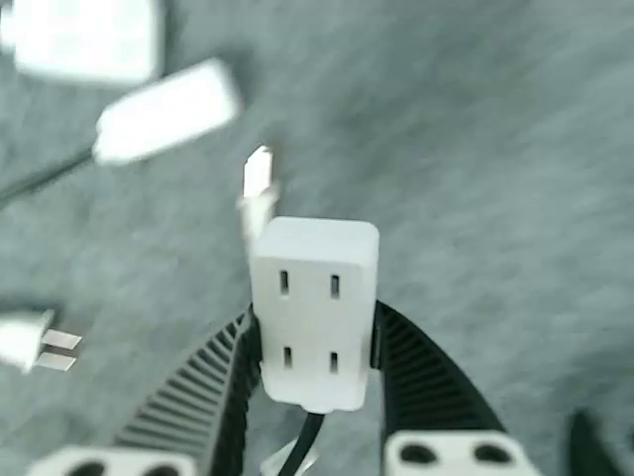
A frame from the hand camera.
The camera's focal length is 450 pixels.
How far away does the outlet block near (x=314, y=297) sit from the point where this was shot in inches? 4.4 inches
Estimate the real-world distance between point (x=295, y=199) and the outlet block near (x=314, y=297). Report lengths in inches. 3.3 inches
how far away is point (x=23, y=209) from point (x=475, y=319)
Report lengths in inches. 8.2 inches
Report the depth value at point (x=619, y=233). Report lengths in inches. 7.9 inches
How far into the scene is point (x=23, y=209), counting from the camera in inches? 7.5 inches
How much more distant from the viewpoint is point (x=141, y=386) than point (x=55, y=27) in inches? 2.5 inches
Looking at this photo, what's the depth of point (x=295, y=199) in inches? 7.4 inches
